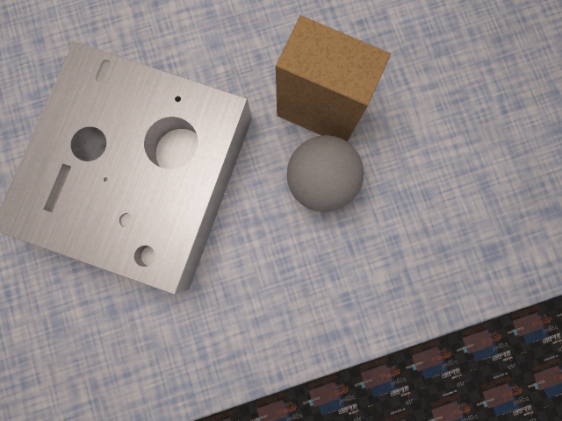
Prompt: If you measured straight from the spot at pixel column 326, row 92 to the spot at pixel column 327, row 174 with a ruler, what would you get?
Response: around 6.7 cm

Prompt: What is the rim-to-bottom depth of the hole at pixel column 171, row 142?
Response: around 3.4 cm

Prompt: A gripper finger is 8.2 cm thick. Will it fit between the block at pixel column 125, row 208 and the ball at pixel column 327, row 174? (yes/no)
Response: no

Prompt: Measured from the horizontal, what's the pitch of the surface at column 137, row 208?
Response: around 0°

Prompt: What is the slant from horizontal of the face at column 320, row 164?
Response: around 11°

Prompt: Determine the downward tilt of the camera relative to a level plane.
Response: around 83°

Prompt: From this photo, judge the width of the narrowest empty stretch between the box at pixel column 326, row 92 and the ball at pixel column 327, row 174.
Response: around 1.0 cm

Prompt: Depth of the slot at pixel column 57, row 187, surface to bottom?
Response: around 1.1 cm

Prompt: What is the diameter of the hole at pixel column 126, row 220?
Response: around 1.3 cm

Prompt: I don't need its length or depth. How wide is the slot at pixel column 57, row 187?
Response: around 0.9 cm

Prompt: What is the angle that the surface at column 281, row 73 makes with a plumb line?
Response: around 1°

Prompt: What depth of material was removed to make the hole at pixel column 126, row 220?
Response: around 0.4 cm

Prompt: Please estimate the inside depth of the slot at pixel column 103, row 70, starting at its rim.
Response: around 0.3 cm

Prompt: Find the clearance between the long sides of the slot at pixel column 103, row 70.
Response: around 0.9 cm

